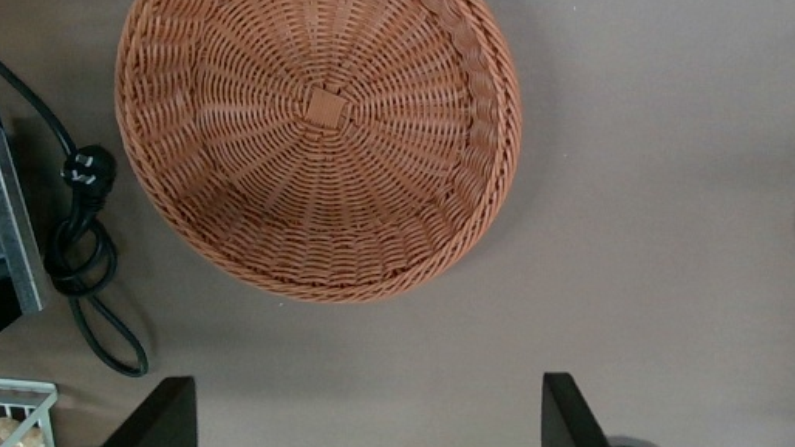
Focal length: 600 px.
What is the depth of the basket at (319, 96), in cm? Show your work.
Actual size: about 28.9 cm
Edge pixels: (116, 102), (518, 102)
Size in the image = 518 - 116 = 402 px
Depth = focal length * actual size / size in the image = 600 * 28.9 / 402 = 43.1 cm
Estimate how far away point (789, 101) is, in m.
0.46
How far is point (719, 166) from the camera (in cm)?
47.3
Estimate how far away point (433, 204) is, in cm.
48.2
